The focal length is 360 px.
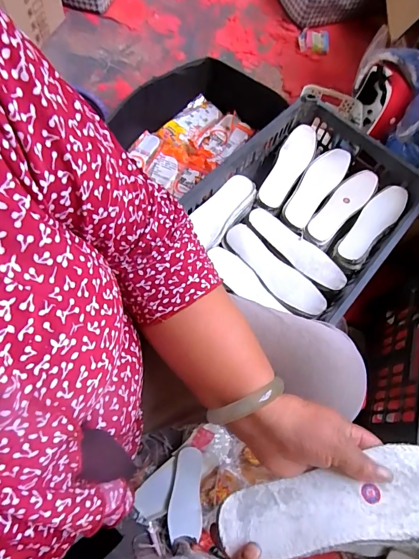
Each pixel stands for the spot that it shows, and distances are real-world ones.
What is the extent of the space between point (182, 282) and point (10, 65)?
19.7 centimetres

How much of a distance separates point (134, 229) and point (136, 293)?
0.064m

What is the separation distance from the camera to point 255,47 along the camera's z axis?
1.259 metres

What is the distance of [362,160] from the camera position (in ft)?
2.619

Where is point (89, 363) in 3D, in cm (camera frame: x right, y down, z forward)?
(-7.5, 5.2, 22.5)

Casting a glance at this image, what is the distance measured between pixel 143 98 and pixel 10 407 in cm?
96.4

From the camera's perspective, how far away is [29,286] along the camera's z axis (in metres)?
0.188

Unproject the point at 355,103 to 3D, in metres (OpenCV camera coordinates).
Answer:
(0.434, -0.524, 1.052)

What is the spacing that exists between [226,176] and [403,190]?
389mm

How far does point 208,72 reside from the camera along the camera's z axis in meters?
0.944

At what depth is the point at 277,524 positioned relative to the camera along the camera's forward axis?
0.301m

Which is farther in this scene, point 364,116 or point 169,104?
point 364,116

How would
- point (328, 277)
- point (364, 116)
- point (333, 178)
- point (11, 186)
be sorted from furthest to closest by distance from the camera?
point (364, 116) > point (333, 178) > point (328, 277) > point (11, 186)

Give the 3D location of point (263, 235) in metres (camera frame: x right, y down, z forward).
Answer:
(0.110, -0.091, 0.724)

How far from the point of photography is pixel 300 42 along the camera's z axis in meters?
1.252

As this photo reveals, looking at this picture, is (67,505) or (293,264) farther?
(293,264)

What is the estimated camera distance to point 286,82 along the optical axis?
3.990ft

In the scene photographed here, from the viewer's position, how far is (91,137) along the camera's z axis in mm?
226

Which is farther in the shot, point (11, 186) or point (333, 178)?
point (333, 178)

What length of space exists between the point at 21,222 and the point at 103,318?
0.084 metres

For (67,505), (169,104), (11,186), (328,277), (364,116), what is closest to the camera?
(11,186)

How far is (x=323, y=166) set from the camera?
0.814m

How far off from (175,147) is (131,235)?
0.765 m
